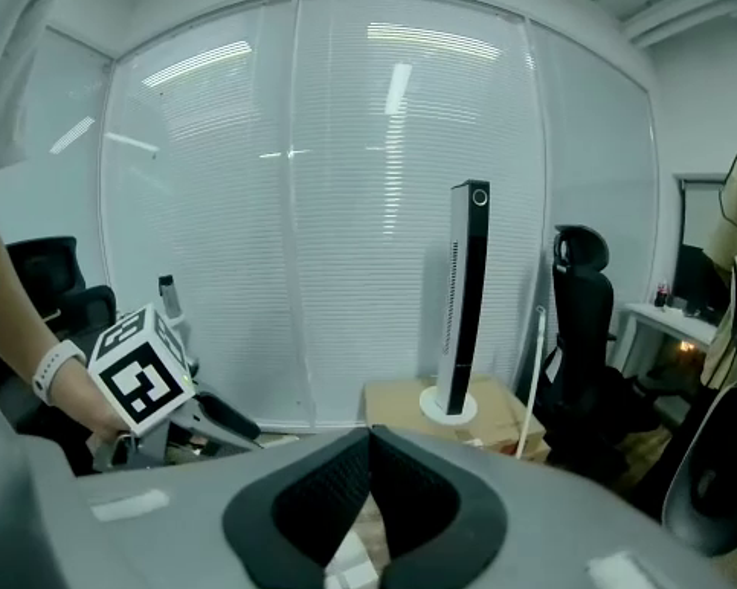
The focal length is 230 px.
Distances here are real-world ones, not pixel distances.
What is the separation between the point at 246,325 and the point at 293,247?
0.439 m

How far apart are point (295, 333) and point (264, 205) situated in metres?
0.581

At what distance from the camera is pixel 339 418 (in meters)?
1.161

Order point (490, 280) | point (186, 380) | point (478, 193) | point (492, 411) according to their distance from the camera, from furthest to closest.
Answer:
point (490, 280) → point (492, 411) → point (478, 193) → point (186, 380)

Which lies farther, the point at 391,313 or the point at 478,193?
the point at 391,313

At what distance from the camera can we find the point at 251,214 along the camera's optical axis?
2.965 feet

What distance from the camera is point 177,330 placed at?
981mm

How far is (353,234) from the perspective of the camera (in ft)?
3.098

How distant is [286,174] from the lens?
0.873 meters

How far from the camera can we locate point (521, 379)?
113.4 cm

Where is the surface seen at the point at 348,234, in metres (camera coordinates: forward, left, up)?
(0.944, 0.082, 0.250)

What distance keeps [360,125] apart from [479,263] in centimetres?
71.8

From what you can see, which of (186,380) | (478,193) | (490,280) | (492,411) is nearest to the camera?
(186,380)

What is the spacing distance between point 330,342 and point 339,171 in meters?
0.745

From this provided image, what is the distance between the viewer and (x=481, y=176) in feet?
2.937

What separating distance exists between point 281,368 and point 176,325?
22.52 inches

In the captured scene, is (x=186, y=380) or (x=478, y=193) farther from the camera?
(x=478, y=193)

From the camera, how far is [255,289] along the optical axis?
97.9 cm

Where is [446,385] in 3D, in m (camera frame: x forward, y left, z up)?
(0.796, -0.293, -0.337)

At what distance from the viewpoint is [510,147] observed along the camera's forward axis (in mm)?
860

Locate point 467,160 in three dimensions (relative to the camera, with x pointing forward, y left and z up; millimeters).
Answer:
(880, -419, 577)

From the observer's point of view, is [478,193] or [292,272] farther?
[292,272]

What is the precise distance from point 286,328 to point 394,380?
0.576 m
